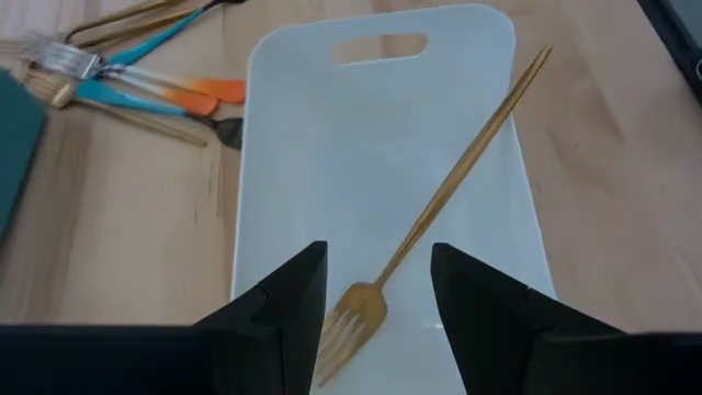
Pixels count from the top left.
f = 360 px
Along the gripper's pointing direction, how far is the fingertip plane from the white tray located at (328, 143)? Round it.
16 centimeters ahead.
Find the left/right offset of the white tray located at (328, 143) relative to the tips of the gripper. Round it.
From here, 3 centimeters to the left.
